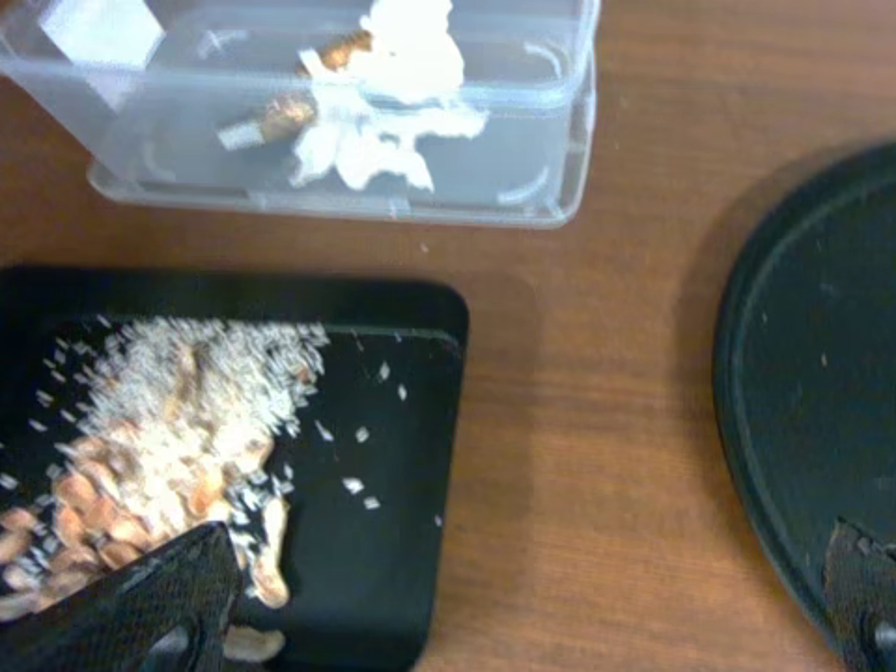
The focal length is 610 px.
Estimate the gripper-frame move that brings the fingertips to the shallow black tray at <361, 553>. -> 8.3 centimetres to the left, 14.5 centimetres down, 14.1 centimetres forward
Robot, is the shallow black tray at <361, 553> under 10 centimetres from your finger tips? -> nope
